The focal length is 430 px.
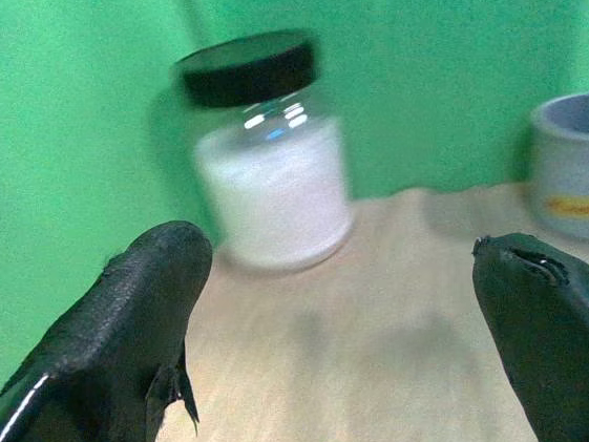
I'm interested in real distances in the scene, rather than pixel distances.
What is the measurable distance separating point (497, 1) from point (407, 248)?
0.631 feet

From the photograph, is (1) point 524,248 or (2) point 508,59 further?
(2) point 508,59

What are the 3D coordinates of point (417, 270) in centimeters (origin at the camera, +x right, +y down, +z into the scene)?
(9.2, 3.7, 31.8)

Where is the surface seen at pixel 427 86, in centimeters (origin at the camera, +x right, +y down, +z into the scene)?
(10.9, -10.9, 34.2)

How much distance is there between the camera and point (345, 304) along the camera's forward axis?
0.307 m

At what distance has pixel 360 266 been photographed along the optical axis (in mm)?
335

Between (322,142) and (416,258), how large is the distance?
11.4cm

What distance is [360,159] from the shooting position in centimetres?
39.1

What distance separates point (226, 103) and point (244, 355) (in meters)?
0.167

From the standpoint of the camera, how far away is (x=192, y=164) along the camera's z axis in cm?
34.2

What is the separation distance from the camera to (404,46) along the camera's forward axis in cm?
32.9

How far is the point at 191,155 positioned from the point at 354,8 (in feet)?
0.555

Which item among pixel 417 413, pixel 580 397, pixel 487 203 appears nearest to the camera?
pixel 580 397

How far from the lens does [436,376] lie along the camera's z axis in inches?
9.64

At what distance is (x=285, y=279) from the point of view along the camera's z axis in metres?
0.342

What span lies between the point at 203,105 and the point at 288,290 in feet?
0.491

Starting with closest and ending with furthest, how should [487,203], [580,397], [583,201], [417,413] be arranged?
[580,397]
[417,413]
[583,201]
[487,203]

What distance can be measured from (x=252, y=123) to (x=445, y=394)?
203mm

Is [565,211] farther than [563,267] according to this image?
Yes

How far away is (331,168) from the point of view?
0.318 m

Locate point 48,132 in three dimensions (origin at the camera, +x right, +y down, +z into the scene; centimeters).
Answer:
(-13.3, -4.8, 23.2)

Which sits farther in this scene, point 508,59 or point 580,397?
point 508,59

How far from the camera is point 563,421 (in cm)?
6.8
